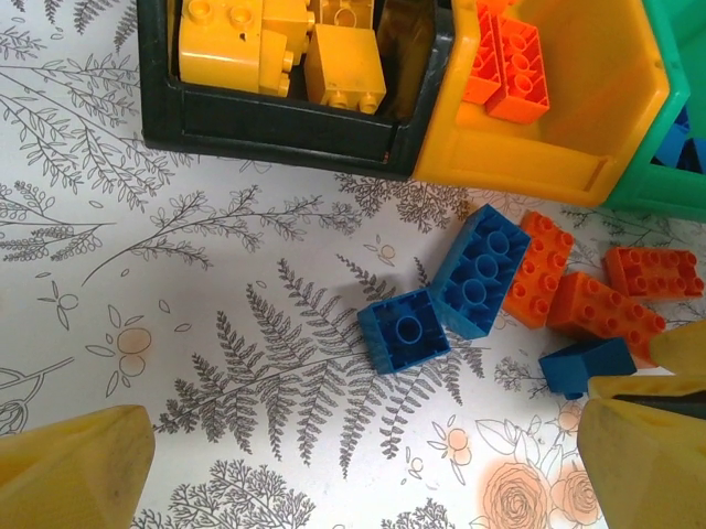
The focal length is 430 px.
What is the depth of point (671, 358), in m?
0.22
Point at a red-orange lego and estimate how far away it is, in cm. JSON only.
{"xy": [655, 274], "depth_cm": 25.8}
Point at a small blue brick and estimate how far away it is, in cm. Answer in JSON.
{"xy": [471, 281], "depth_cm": 21.2}
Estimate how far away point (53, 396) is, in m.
0.16
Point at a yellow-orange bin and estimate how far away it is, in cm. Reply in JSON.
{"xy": [607, 77], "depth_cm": 23.8}
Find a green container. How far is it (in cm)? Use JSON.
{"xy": [651, 187], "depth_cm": 24.5}
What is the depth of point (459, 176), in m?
0.21
